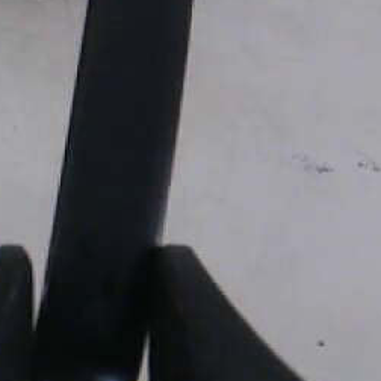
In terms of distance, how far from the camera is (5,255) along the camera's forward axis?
0.115m

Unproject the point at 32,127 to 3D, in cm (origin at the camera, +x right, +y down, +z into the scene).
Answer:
(-4.2, -1.6, 19.5)

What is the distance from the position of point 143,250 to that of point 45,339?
0.066 feet

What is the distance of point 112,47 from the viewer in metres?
0.125

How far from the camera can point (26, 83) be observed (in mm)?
196

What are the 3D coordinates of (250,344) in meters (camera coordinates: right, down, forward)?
(0.007, 0.018, 0.095)

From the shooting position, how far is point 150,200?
0.121 metres

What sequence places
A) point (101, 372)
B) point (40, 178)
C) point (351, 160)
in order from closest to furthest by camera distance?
point (101, 372) → point (40, 178) → point (351, 160)

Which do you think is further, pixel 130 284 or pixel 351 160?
pixel 351 160

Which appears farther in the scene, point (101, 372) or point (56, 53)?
point (56, 53)

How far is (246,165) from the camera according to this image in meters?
0.207

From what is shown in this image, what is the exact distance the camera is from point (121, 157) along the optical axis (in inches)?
4.77

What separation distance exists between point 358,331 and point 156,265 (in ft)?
0.335

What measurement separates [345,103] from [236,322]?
130 millimetres

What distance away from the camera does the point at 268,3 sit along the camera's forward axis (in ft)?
0.718

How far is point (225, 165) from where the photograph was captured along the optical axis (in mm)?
205

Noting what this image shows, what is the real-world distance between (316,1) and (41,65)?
0.084 metres

